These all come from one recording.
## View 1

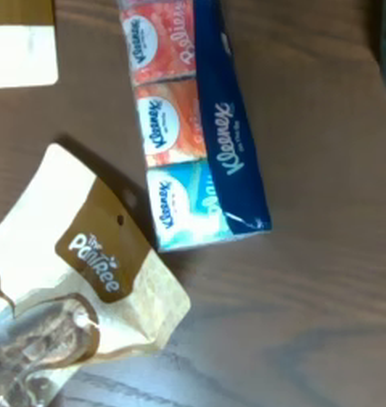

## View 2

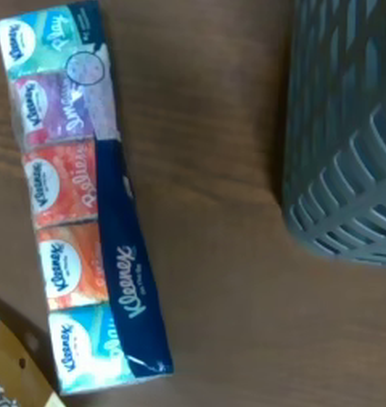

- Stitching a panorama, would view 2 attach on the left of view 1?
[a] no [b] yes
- [a] no
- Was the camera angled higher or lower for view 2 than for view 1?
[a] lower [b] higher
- [b] higher
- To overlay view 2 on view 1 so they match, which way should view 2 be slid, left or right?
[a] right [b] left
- [a] right
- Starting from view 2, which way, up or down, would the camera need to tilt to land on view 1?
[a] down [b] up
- [a] down
